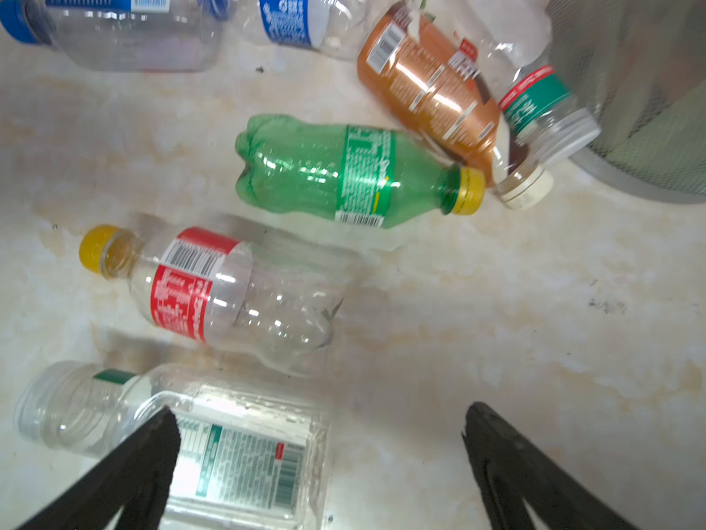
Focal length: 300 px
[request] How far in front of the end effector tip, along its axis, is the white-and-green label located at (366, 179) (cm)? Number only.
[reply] 11.5
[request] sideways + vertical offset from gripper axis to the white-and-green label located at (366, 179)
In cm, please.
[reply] right: 3.0 / up: 4.4
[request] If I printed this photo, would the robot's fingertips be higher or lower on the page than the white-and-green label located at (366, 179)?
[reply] lower
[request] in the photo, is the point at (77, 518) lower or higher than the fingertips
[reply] lower
